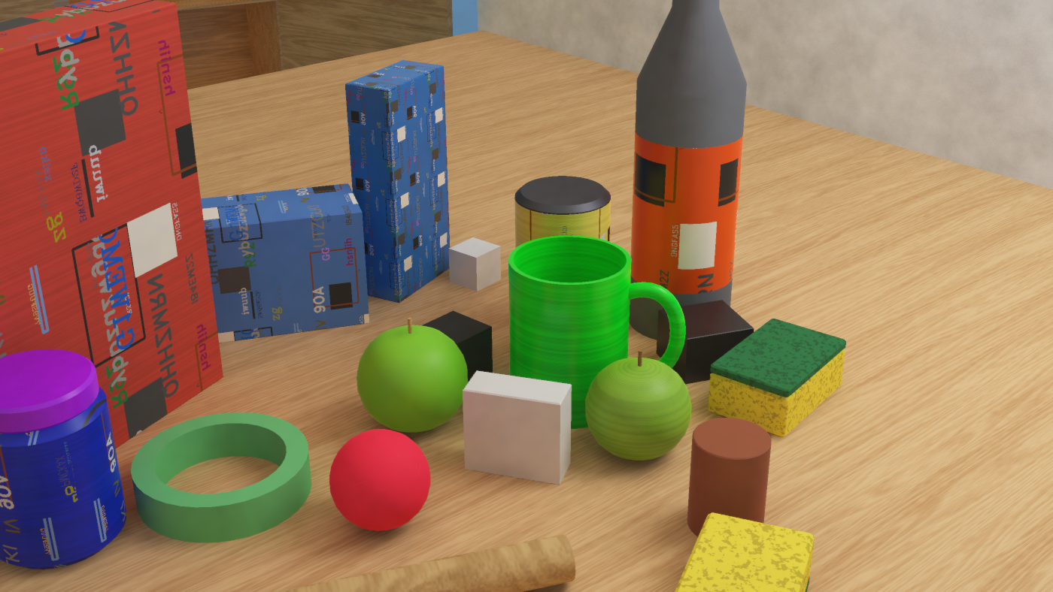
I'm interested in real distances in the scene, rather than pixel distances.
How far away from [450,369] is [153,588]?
0.218 meters

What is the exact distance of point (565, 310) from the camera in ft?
2.501

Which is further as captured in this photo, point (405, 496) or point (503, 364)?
point (503, 364)

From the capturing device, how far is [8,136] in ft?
2.160

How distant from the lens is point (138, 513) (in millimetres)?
715

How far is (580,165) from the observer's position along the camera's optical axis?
49.54 inches

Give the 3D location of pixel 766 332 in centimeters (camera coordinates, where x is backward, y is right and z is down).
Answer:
(-84.2, 16.3, 2.5)

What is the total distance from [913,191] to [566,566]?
2.267ft

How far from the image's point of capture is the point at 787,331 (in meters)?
0.843

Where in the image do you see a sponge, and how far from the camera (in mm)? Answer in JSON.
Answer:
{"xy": [776, 376], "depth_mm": 787}

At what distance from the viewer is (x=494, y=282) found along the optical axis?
1002 millimetres

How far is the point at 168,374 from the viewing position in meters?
0.810

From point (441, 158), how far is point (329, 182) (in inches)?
10.60

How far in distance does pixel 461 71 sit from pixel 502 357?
30.60 inches

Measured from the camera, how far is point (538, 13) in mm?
1686

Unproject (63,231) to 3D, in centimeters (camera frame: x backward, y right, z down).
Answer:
(-70.5, -26.4, -3.7)

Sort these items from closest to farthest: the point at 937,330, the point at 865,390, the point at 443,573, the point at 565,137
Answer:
1. the point at 443,573
2. the point at 865,390
3. the point at 937,330
4. the point at 565,137

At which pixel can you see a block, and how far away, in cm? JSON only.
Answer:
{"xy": [474, 264], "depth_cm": 97.8}

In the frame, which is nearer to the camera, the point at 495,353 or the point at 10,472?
the point at 10,472
